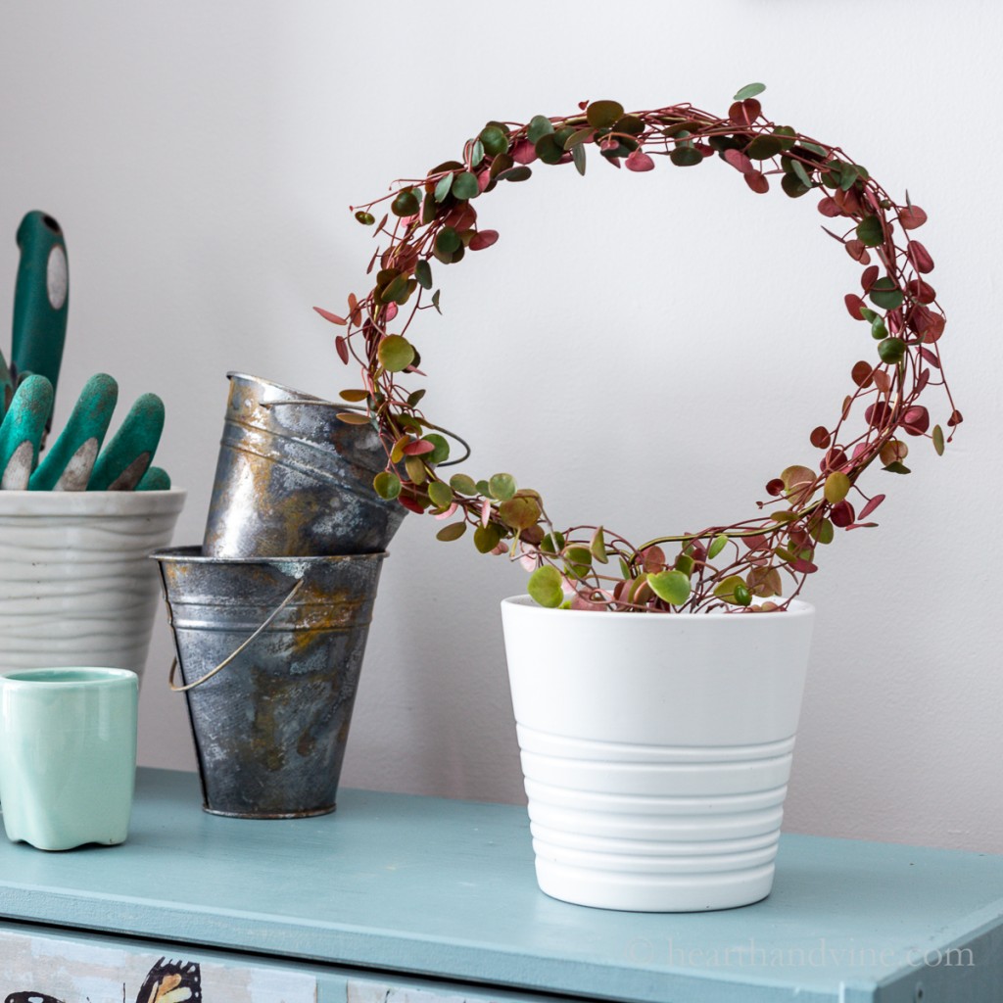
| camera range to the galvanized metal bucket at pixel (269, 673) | 913 mm |
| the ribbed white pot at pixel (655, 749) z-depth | 772 mm |
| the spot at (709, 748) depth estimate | 774 mm |
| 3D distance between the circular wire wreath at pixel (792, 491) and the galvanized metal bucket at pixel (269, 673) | 253 mm |
